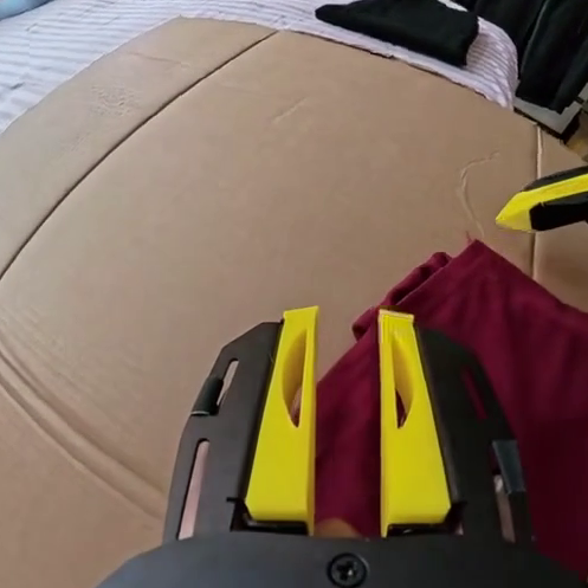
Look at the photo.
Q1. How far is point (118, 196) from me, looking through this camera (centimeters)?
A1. 51.9 centimeters

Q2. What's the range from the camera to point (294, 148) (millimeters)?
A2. 573 millimeters

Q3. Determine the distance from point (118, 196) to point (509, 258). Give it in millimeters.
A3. 659 millimeters

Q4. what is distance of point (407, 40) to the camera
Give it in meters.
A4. 0.863 meters

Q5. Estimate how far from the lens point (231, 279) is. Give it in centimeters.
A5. 44.8 centimeters

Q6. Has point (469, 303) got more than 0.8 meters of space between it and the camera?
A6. nope

